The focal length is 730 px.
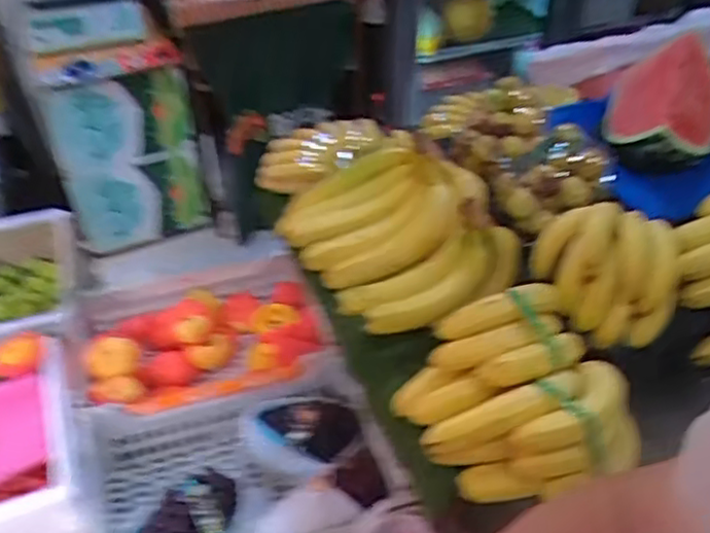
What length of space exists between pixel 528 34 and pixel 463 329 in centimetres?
170.8

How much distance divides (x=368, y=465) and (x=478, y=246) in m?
0.522

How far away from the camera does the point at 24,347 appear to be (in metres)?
1.454

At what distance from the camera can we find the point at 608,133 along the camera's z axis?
3.439 feet

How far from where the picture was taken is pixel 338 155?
123.8cm

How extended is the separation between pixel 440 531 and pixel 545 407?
0.223 m

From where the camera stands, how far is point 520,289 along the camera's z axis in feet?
2.826

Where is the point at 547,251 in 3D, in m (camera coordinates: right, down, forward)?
(0.240, -0.019, 0.908)

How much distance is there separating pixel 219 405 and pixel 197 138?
1.021 m

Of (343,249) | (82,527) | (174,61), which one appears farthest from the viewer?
(174,61)

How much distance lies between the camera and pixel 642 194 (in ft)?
3.158

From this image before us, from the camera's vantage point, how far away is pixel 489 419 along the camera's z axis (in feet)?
2.514

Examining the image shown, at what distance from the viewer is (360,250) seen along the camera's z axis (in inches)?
40.87

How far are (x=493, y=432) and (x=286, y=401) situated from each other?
70.8 centimetres

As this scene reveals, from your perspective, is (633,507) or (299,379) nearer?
(633,507)

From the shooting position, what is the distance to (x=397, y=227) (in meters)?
1.039

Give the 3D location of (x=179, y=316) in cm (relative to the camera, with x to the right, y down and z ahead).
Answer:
(-37.2, 10.6, 154.6)

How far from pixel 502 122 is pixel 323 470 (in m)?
0.659

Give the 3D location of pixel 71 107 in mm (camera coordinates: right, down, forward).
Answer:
(-794, -445, 2040)

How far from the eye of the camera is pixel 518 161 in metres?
1.001

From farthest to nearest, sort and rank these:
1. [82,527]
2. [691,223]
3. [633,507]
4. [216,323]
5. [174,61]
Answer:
[174,61], [216,323], [82,527], [691,223], [633,507]

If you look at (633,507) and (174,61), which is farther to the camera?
(174,61)
